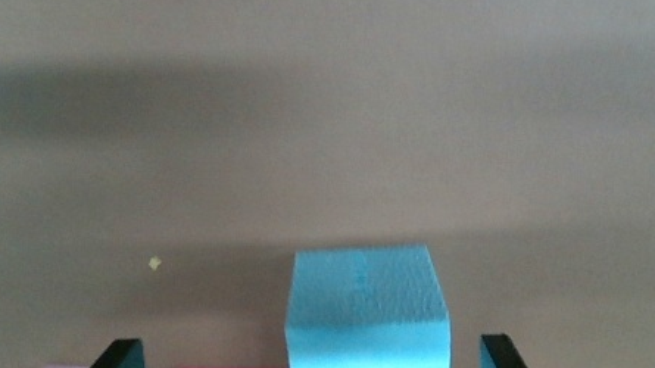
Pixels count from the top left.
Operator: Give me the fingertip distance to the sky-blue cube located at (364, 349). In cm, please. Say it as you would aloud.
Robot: three centimetres
